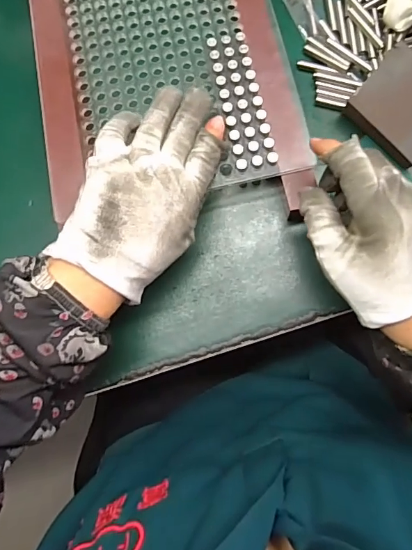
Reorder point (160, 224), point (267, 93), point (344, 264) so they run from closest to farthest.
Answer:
point (344, 264) → point (160, 224) → point (267, 93)

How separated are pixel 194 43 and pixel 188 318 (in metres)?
0.222

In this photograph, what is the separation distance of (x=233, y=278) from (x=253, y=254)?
0.083 feet

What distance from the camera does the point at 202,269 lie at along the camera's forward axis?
0.350 m

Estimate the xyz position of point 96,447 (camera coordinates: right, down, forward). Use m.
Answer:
(-0.109, 0.170, 0.504)

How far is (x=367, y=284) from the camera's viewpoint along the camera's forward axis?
25.1 cm

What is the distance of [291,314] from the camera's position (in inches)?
13.24

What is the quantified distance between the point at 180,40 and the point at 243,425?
0.305m

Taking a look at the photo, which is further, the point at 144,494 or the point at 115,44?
the point at 115,44

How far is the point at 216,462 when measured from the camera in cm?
29.0

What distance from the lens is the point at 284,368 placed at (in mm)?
479

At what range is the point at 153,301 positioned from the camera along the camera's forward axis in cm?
35.2

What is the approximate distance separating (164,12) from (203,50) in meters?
0.051

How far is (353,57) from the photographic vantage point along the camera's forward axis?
33.4 cm

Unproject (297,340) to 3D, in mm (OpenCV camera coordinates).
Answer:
(107, 70, 501)

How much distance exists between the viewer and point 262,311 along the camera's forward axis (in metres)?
0.340

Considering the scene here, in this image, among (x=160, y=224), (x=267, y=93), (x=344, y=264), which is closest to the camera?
(x=344, y=264)

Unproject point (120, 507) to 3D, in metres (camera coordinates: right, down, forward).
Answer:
(-0.046, 0.126, 0.278)

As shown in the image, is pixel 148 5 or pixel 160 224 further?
pixel 148 5

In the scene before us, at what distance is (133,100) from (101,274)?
14.5 cm

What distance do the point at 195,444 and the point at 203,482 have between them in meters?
0.051

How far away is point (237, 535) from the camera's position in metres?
0.214

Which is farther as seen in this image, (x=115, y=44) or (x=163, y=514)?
(x=115, y=44)
